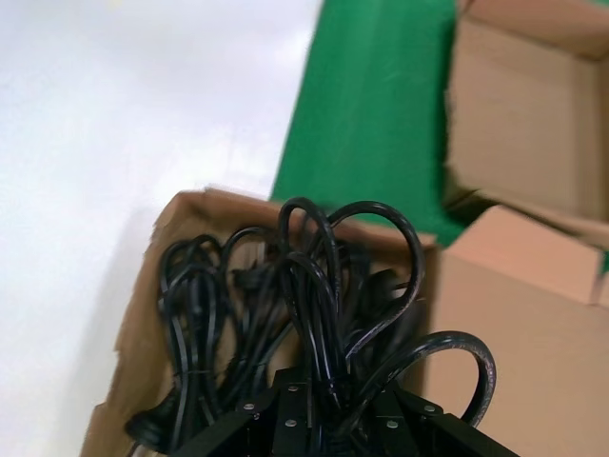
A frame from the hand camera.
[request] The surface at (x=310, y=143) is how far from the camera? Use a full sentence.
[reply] The surface at (x=310, y=143) lies at roughly 0.350 m from the camera.
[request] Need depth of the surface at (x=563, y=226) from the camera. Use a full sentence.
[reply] The image puts the surface at (x=563, y=226) at a depth of 0.315 m.
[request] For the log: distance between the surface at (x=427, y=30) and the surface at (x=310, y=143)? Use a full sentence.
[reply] The segment joining the surface at (x=427, y=30) and the surface at (x=310, y=143) has a length of 0.199 m.
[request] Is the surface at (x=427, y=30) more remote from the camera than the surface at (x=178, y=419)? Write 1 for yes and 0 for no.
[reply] 1
